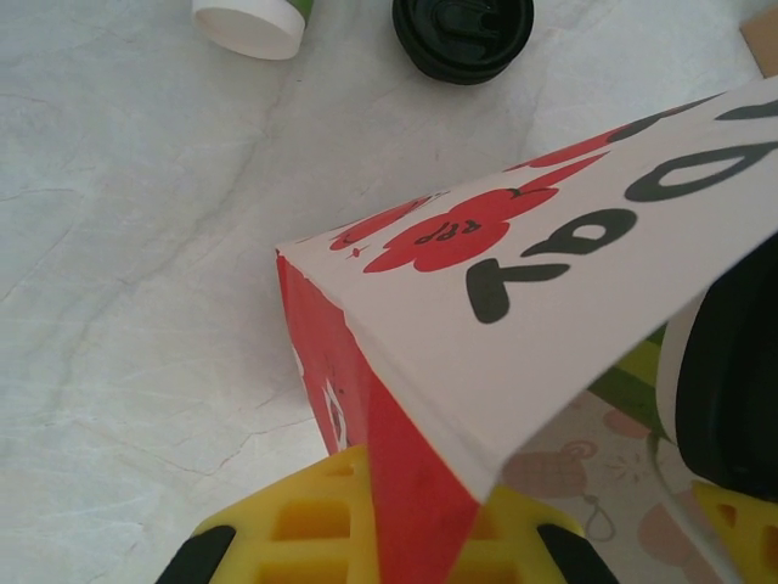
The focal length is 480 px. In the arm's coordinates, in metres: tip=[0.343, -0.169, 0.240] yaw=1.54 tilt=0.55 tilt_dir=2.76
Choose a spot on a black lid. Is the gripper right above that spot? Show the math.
Black lid: at (460, 41)
Where the gripper would land: (312, 368)
Offset right in the picture ≈ 0.094 m
Offset up in the picture ≈ 0.213 m
Picture right, in the arm's axes = (cos(yaw), sin(yaw)) = (cos(1.54), sin(1.54)) = (0.031, 1.000)
Picture up, in the arm's axes = (-sin(yaw), cos(yaw)) = (-1.000, 0.031)
Move = offset right × picture right + offset up × picture up = 0.094 × (0.031, 1.000) + 0.213 × (-1.000, 0.031) = (-0.210, 0.101) m
Target = tip + move = (0.343, -0.169) + (-0.210, 0.101) = (0.133, -0.068) m
Length of the move = √((-0.210)² + 0.101²) = 0.233 m
Lined up (within 0.02 m)? 0.233 ≥ 0.02, so no
